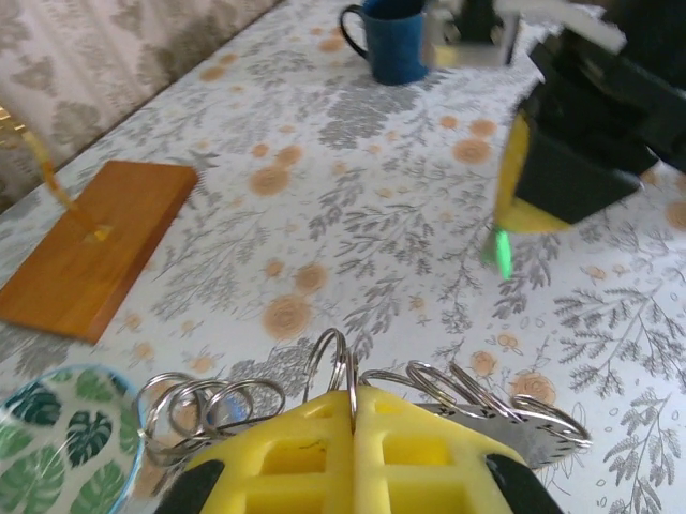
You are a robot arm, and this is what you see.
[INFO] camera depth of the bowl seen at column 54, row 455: 299mm
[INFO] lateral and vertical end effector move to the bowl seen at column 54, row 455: left 214mm; down 188mm
